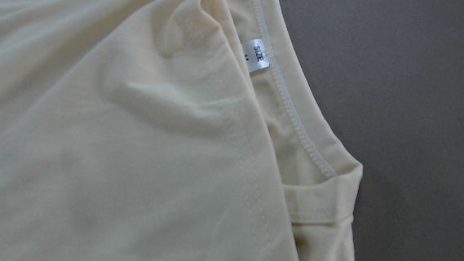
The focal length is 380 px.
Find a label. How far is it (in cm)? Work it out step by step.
Position in the image: (256, 59)
Opposite edges: (245, 58), (265, 51)
Size in the image = √((265 − 245)² + (58 − 51)²) = 21 px
Physical size ≈ 1.2 cm
Distance = focal length × physical size ÷ size in the image = 380 × 1.2 ÷ 21 = 21.7 cm
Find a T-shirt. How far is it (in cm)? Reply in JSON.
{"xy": [180, 181], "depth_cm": 18.7}
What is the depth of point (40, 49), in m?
0.21
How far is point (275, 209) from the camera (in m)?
0.17
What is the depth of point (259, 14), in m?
0.23
